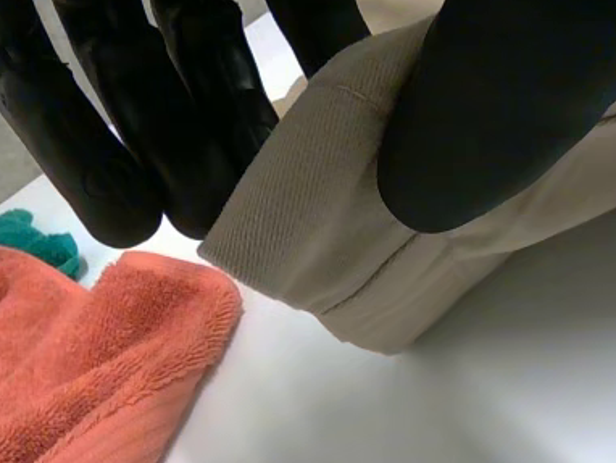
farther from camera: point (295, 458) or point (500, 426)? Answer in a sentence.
Point (295, 458) is further away.
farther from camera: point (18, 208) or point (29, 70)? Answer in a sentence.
Point (18, 208) is further away.
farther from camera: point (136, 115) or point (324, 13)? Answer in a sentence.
Point (324, 13) is further away.
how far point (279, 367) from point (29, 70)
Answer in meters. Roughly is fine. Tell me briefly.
roughly 0.16 m
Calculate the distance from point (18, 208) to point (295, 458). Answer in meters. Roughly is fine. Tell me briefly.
Close to 0.47 m.
